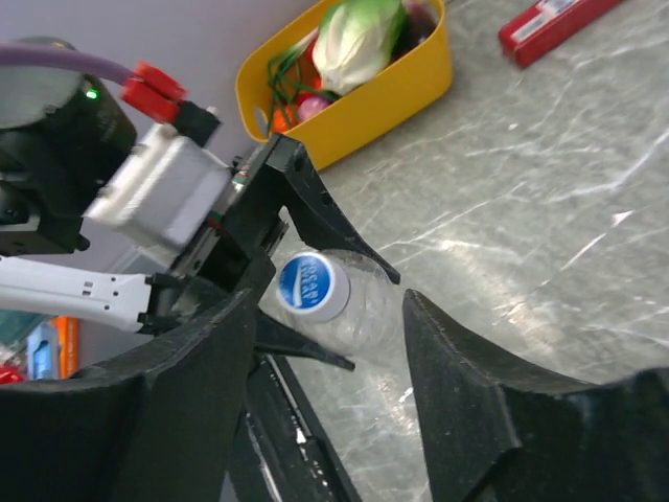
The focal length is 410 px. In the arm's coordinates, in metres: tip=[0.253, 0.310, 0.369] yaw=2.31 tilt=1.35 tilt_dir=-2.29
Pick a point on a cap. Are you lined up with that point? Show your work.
Cap: pixel (315, 287)
Going straight down, the gripper lands at: (488, 397)
Gap right in the picture ≈ -0.022 m
Gap up in the picture ≈ 0.017 m
Picture right, in the arm's axes = (cos(yaw), sin(yaw)) = (cos(2.31), sin(2.31)) = (-0.674, 0.739)
Picture up, in the arm's axes = (-sin(yaw), cos(yaw)) = (-0.739, -0.674)
Move = gap right × picture right + gap up × picture up = -0.022 × (-0.674, 0.739) + 0.017 × (-0.739, -0.674) = (0.002, -0.028) m
Goal = tip + move = (0.253, 0.310) + (0.002, -0.028) = (0.255, 0.282) m
Distance to move = √(0.002² + (-0.028)²) = 0.028 m
Lined up (within 0.02 m)? 0.028 ≥ 0.02, so no
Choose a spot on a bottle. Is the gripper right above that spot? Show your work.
Bottle: pixel (338, 297)
Going straight down, the gripper lands at: (488, 397)
Gap right in the picture ≈ -0.013 m
Gap up in the picture ≈ 0.014 m
Picture right, in the arm's axes = (cos(yaw), sin(yaw)) = (cos(2.31), sin(2.31)) = (-0.674, 0.739)
Picture up, in the arm's axes = (-sin(yaw), cos(yaw)) = (-0.739, -0.674)
Move = gap right × picture right + gap up × picture up = -0.013 × (-0.674, 0.739) + 0.014 × (-0.739, -0.674) = (-0.002, -0.019) m
Goal = tip + move = (0.253, 0.310) + (-0.002, -0.019) = (0.251, 0.291) m
Distance to move = √((-0.002)² + (-0.019)²) = 0.019 m
Lined up (within 0.02 m)? 0.019 < 0.02, so yes
